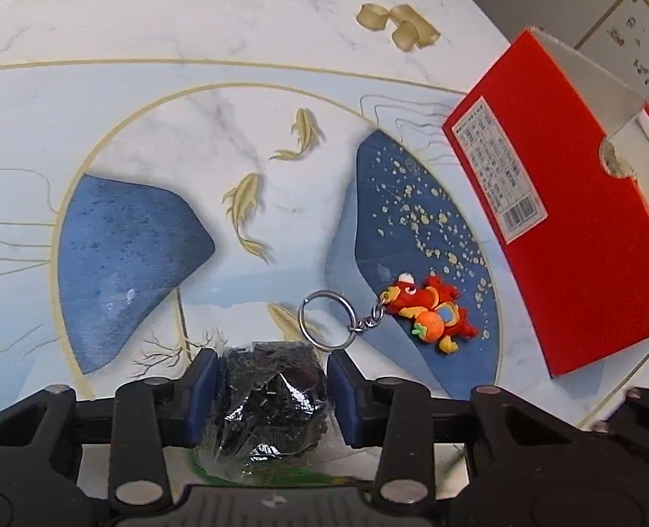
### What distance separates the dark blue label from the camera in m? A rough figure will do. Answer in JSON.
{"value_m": null}

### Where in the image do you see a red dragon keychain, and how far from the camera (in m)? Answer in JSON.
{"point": [433, 308], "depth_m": 0.23}

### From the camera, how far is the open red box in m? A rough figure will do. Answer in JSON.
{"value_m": 0.25}

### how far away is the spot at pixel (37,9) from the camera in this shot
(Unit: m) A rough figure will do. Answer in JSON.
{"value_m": 0.22}

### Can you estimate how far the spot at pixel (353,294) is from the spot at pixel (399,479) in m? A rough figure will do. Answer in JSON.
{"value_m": 0.16}

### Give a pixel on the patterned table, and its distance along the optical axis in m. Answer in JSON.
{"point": [96, 1], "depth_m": 0.24}

